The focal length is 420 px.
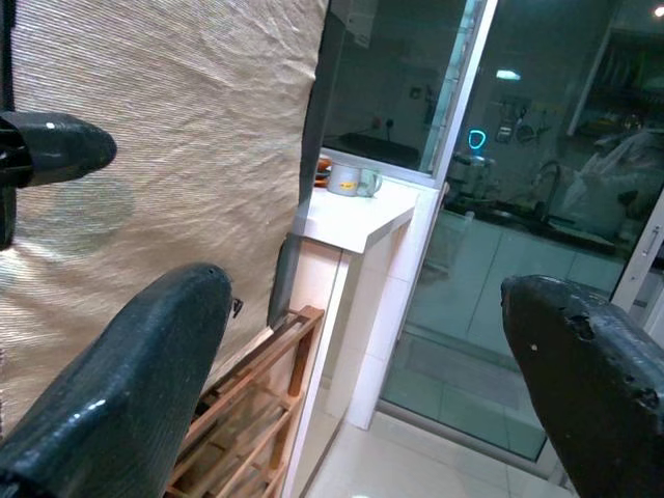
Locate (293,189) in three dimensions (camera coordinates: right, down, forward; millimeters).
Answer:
(-48, -68, 519)

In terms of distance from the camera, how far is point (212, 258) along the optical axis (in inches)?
15.24

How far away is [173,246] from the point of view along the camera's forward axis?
0.334 metres

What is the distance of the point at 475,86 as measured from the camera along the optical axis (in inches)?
44.47

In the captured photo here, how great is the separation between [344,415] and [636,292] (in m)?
0.858

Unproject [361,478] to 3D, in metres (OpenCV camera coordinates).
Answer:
(0.076, 0.604, 1.087)

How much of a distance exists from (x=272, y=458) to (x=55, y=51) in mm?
783

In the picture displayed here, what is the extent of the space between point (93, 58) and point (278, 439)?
739mm

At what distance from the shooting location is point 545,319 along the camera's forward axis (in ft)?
0.271

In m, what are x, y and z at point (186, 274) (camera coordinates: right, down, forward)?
(-0.030, 0.006, 0.086)

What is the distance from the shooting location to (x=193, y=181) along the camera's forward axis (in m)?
0.335

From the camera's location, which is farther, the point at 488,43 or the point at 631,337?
the point at 488,43

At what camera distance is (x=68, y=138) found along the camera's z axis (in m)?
0.186

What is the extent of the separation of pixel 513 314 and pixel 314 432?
89.0 cm

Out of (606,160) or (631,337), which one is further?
(606,160)

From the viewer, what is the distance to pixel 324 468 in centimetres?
108.9

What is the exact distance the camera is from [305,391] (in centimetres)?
80.0

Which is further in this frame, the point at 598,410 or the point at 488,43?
the point at 488,43

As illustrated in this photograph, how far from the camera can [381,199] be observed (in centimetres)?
104.7

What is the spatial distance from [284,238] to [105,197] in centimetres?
29.4

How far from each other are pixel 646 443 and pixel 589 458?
0.042ft

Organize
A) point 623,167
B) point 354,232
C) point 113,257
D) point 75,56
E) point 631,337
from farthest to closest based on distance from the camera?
point 623,167, point 354,232, point 113,257, point 75,56, point 631,337

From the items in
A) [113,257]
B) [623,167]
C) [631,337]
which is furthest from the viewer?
[623,167]
